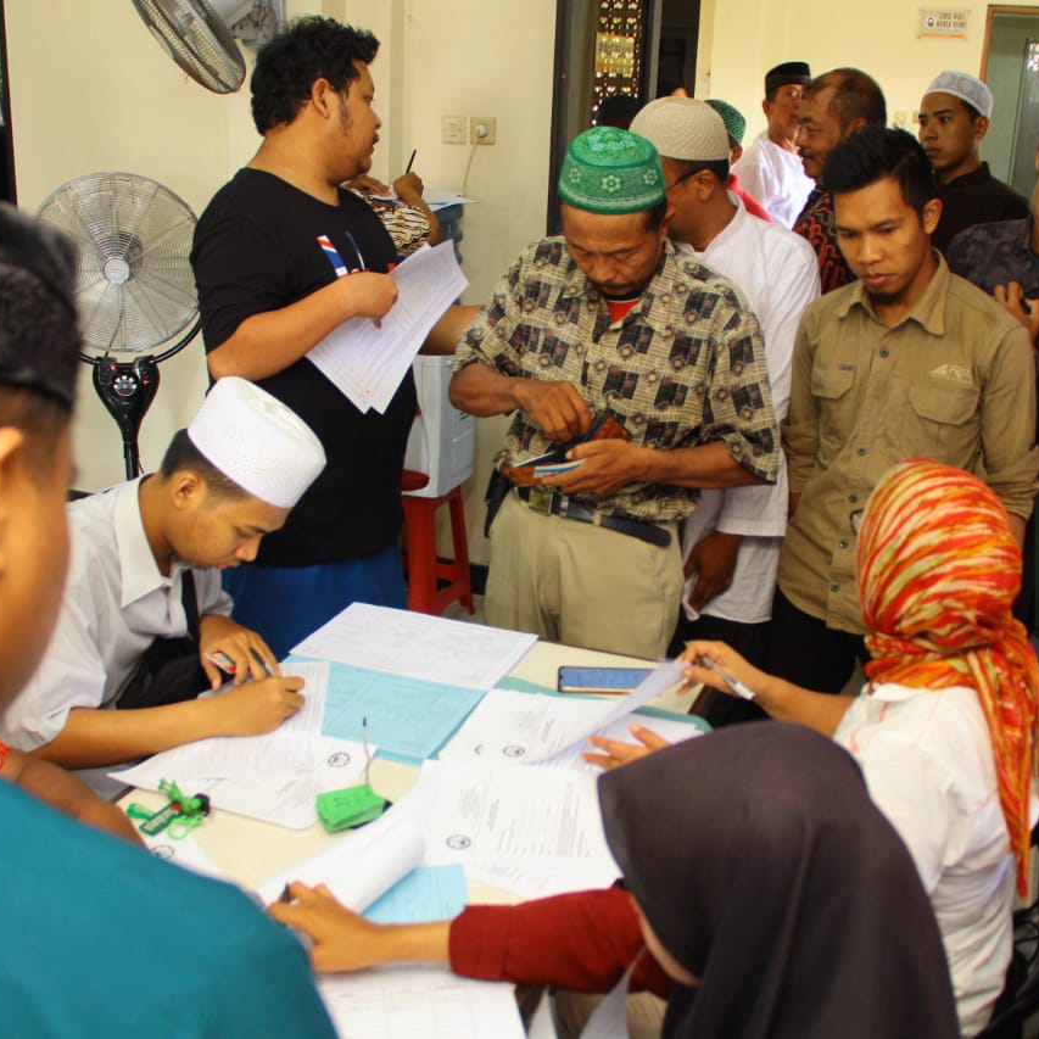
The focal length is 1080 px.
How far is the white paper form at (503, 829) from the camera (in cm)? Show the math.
Endpoints: (423, 829), (604, 833)
Real size ≈ 23.3 cm
Apparent size = √((604 - 423)² + (833 - 829)²) = 181 px
Depth = focal length · real size / apparent size = 1080 · 23.3 / 181 = 139.0 cm
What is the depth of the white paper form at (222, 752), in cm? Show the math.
Endpoints: (131, 785), (326, 664)
Real size ≈ 31.9 cm
Apparent size = √((326 - 131)² + (785 - 664)²) = 229 px
Depth = focal length · real size / apparent size = 1080 · 31.9 / 229 = 150.4 cm
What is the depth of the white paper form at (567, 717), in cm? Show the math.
Endpoints: (462, 722), (703, 730)
Real size ≈ 35.7 cm
Apparent size = √((703 - 462)² + (730 - 722)²) = 241 px
Depth = focal length · real size / apparent size = 1080 · 35.7 / 241 = 160.0 cm
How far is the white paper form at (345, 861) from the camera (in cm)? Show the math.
Endpoints: (265, 904), (420, 813)
Real size ≈ 20.9 cm
Apparent size = √((420 - 265)² + (904 - 813)²) = 180 px
Depth = focal length · real size / apparent size = 1080 · 20.9 / 180 = 125.4 cm
